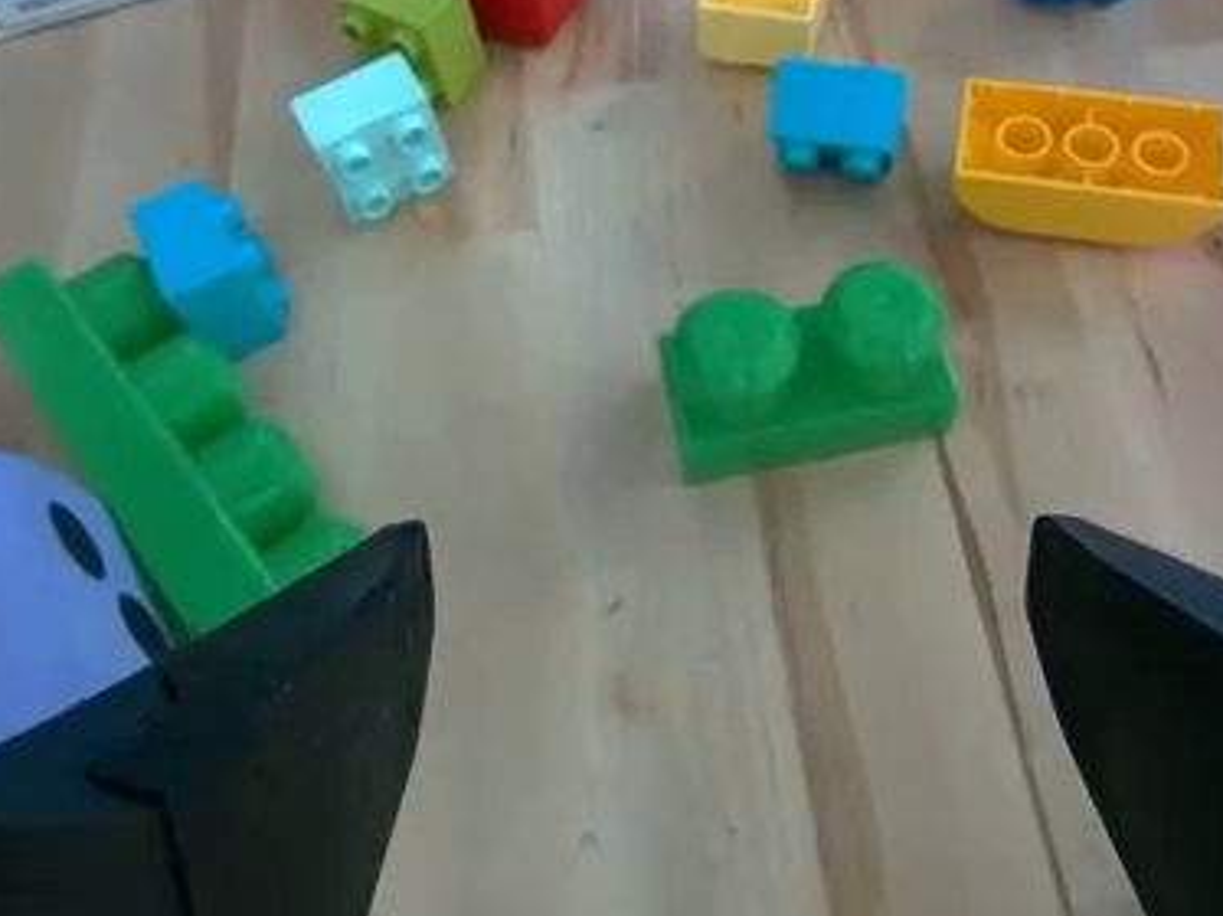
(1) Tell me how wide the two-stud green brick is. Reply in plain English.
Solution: Looks like 3.5 cm.
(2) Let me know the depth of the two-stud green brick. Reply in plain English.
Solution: 23.1 cm or so.
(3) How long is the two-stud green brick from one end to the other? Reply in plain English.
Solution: I'd put the two-stud green brick at 6.0 cm.
